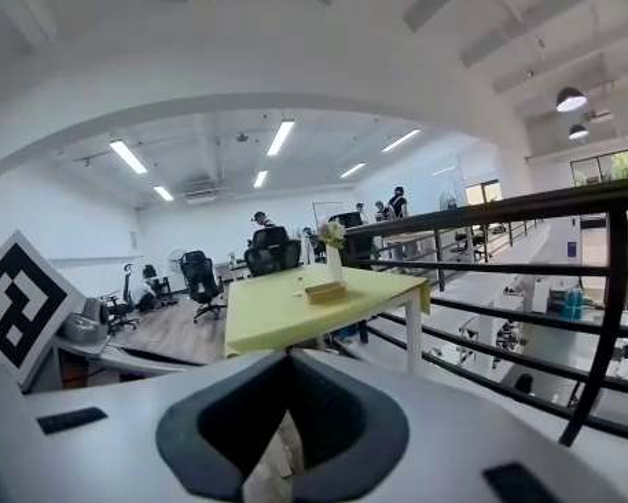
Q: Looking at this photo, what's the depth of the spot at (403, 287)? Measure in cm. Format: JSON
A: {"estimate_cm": 79.4}
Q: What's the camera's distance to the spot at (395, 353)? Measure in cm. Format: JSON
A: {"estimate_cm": 137.3}
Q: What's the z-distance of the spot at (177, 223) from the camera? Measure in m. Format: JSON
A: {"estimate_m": 4.555}
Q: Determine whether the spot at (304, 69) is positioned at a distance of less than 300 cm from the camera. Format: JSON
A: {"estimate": true}
